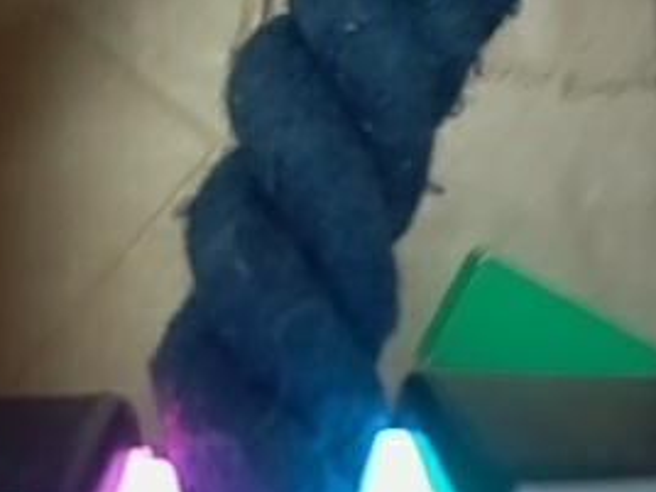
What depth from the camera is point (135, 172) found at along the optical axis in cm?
20.3

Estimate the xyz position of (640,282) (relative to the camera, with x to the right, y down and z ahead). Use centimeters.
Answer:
(7.7, 0.9, 20.9)

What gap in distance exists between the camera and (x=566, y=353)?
0.647 ft

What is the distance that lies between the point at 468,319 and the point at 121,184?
0.301 ft

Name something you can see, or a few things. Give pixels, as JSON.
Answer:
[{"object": "blue rope", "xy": [348, 228]}]

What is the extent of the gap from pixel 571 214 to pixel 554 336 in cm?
3.2

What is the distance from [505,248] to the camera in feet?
0.680

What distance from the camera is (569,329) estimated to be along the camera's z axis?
0.648ft

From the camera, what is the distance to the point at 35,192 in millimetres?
202

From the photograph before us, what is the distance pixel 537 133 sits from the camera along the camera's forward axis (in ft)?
0.680

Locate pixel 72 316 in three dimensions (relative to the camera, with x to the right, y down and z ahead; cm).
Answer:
(-6.5, 1.9, 20.3)

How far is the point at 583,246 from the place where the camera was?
0.683 feet

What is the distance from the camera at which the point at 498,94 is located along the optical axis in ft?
0.678

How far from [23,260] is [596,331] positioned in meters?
0.142

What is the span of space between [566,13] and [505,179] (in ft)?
0.149
